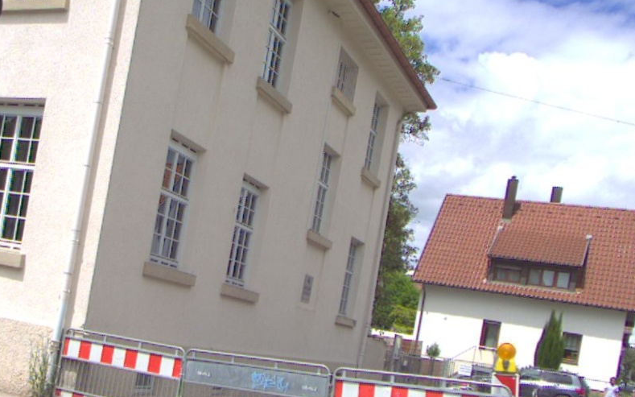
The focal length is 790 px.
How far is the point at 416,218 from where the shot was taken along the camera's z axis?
35.4 metres

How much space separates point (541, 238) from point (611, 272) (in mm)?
3737

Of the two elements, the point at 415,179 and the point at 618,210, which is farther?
the point at 618,210

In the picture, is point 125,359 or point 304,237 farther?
point 304,237

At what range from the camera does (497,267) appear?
4077cm

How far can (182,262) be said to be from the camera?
14.2m

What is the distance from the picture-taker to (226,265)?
15.4 m

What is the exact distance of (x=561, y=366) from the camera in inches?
1475

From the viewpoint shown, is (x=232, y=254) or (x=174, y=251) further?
(x=232, y=254)

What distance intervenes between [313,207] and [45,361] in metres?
9.34

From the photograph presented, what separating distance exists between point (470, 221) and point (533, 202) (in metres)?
3.44

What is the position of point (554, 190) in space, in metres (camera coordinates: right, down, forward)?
(12.15, -0.21, 44.98)

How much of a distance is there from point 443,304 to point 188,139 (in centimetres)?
2922

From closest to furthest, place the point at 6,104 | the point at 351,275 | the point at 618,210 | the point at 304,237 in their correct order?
the point at 6,104 → the point at 304,237 → the point at 351,275 → the point at 618,210

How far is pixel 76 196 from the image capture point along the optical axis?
466 inches

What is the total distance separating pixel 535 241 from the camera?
4205 cm

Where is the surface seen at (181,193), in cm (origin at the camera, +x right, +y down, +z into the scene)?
(-242, -10, 1408)

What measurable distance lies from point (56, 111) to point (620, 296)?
32.3 m

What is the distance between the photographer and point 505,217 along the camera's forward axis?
4433 centimetres

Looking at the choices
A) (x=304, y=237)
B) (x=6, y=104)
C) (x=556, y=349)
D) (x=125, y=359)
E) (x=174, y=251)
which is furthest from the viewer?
(x=556, y=349)

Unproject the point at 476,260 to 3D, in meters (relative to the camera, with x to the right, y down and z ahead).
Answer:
(7.84, 3.10, 41.99)

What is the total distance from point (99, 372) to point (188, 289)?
2.94 meters

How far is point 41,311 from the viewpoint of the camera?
458 inches
